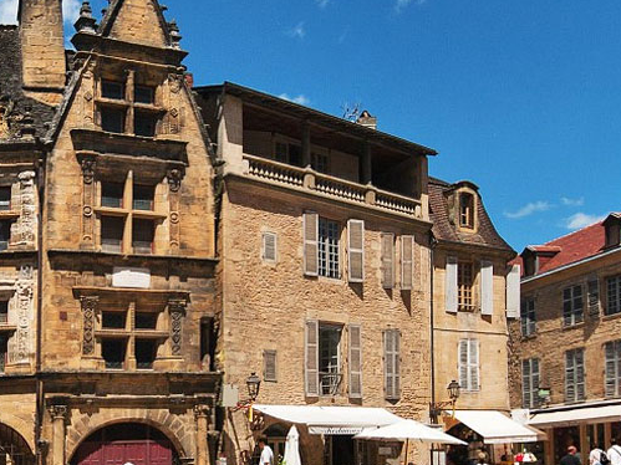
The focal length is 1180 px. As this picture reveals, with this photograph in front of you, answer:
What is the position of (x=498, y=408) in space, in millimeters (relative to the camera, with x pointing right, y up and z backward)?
(5088, -4820, -33163)

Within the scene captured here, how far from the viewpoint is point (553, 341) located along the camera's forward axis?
40997mm

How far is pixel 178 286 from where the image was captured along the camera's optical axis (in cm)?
2537

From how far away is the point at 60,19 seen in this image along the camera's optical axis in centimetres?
2743

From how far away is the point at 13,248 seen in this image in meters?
24.2

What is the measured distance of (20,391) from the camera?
2384 cm

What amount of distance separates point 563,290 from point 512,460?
33.9ft

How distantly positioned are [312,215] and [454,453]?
372 inches

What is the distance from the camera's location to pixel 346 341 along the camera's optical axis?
28402 mm

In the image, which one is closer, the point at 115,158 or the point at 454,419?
the point at 115,158

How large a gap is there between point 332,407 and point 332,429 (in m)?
2.04

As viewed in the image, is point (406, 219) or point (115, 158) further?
point (406, 219)

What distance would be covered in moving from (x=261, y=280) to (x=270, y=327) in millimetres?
1078

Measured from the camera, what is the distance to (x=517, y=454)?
114 feet

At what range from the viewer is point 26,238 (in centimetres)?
2428

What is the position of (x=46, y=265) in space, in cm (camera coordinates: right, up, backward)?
(-546, -69, -2400)

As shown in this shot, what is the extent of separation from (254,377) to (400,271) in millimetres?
6586

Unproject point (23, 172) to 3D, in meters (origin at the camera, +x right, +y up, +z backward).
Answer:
(-6.08, 1.28, -24.46)

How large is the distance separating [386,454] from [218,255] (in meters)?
7.21

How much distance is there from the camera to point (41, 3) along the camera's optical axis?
1079 inches

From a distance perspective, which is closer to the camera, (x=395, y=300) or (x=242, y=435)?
(x=242, y=435)
